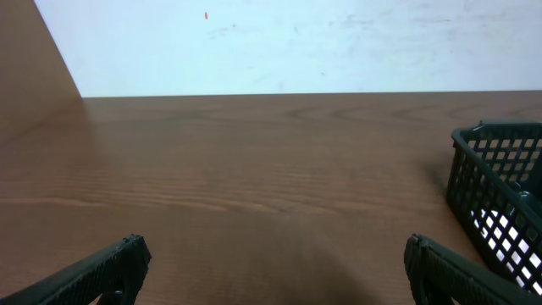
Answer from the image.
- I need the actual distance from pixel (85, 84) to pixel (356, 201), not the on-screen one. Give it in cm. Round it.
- 67 centimetres
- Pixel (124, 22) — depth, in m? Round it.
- 0.55 metres
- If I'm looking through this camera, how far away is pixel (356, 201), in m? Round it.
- 0.34 metres
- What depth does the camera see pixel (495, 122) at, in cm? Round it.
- 29 centimetres
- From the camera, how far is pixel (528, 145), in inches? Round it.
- 12 inches
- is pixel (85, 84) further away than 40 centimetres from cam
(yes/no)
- yes
